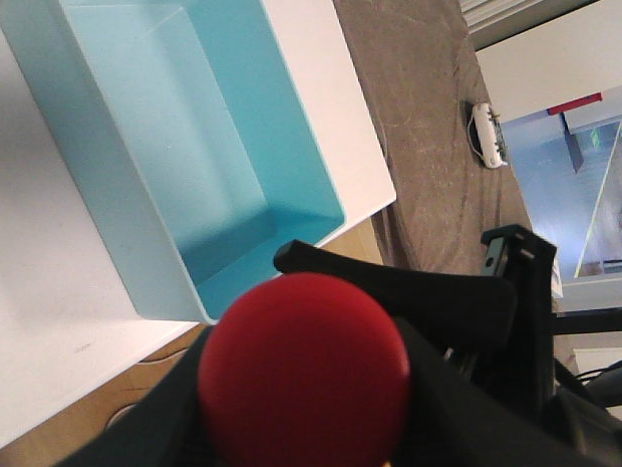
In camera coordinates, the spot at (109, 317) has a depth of 0.45 metres.
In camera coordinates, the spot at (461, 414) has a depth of 0.07 metres.
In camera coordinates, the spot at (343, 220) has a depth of 0.58 metres.
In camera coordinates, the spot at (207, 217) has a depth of 0.55 metres.
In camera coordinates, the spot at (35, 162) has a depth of 0.42 metres.
